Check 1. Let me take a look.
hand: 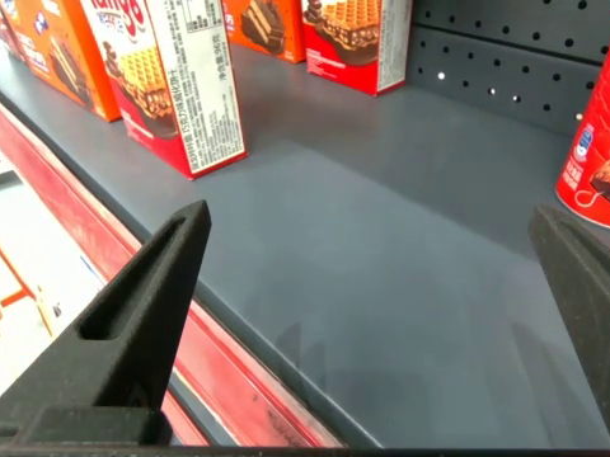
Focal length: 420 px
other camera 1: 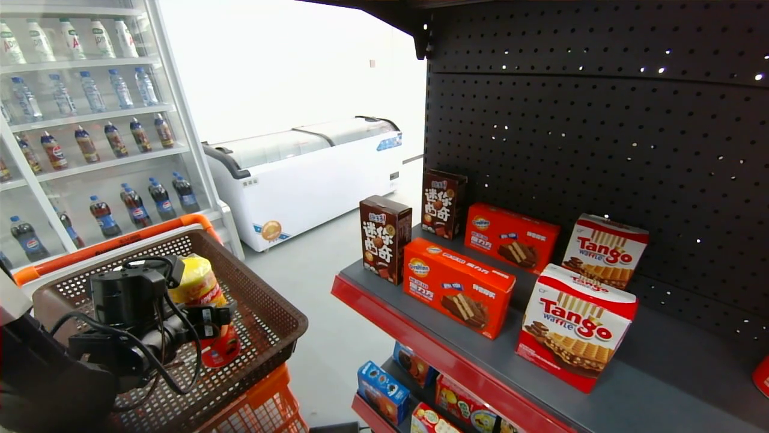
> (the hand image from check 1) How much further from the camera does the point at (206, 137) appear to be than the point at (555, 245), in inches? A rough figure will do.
8 in
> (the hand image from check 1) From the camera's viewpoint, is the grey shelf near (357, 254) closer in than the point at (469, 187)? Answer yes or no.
yes
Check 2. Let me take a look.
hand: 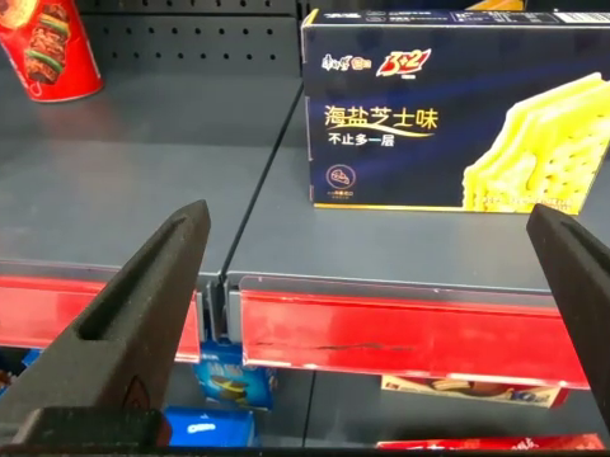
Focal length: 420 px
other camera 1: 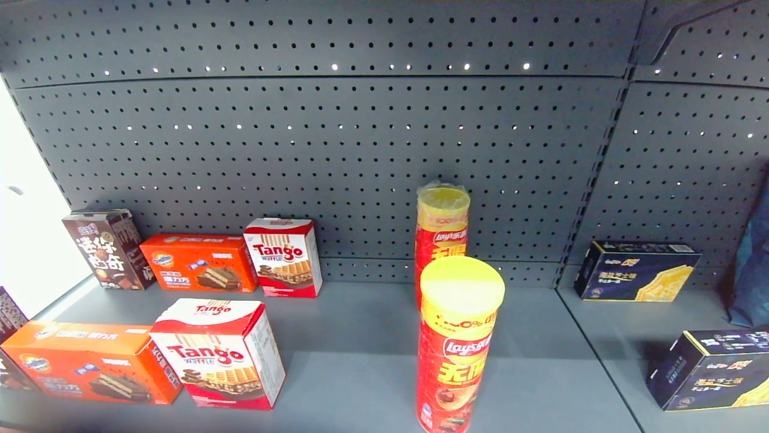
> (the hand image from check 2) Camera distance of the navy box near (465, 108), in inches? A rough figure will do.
8 in
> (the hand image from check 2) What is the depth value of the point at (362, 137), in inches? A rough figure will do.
9 in
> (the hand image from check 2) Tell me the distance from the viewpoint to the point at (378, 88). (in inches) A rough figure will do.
8 in
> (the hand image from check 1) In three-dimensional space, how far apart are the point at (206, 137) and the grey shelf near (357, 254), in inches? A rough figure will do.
5 in
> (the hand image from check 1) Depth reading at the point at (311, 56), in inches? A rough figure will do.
17 in
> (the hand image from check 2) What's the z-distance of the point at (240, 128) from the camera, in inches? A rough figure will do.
14 in
